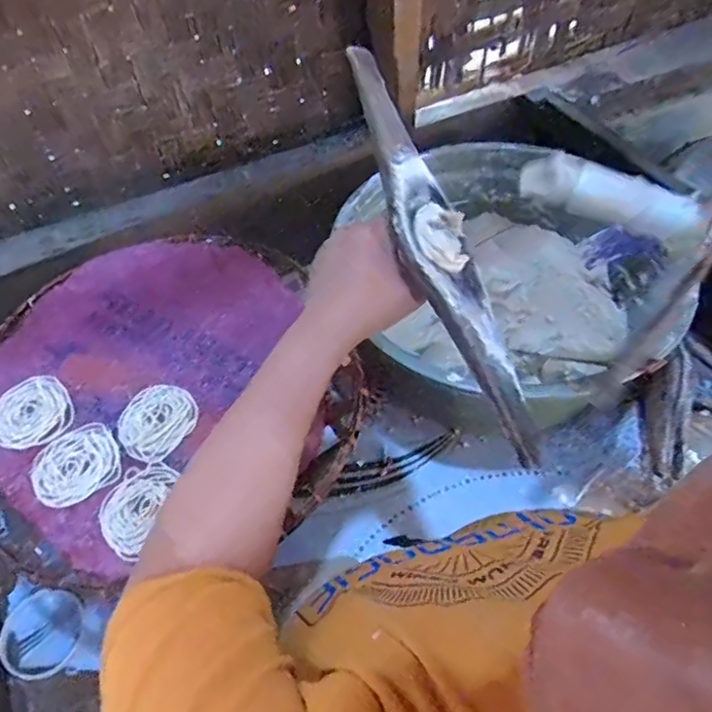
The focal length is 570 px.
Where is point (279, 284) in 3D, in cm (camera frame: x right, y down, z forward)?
(-8.4, -7.8, 61.9)

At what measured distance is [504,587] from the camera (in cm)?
31.6

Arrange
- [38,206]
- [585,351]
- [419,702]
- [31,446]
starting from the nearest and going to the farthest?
[419,702], [31,446], [585,351], [38,206]

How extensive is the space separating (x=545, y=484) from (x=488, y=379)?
379 mm

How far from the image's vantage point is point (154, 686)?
0.253m

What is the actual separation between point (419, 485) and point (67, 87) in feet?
2.230

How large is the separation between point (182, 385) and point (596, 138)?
2.147 ft

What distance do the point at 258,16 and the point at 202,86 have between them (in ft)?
0.400

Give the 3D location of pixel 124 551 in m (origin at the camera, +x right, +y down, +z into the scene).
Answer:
(-0.189, 0.159, 0.462)

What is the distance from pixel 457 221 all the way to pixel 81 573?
1.312ft

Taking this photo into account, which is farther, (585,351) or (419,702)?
(585,351)

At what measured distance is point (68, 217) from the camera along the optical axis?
852mm

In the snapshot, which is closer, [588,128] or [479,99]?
[588,128]

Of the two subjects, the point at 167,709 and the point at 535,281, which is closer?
the point at 167,709

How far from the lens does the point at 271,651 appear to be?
28.1 cm

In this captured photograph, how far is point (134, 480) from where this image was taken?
0.501 meters

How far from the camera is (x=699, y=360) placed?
30.50 inches

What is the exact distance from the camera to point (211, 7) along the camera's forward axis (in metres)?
0.711

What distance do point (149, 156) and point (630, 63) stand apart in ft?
2.515

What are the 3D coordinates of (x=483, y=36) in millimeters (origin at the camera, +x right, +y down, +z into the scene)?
(216, -543, 965)

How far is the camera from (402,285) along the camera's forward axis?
0.387 metres

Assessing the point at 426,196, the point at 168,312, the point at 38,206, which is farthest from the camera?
the point at 38,206

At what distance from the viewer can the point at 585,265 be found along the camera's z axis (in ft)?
2.474
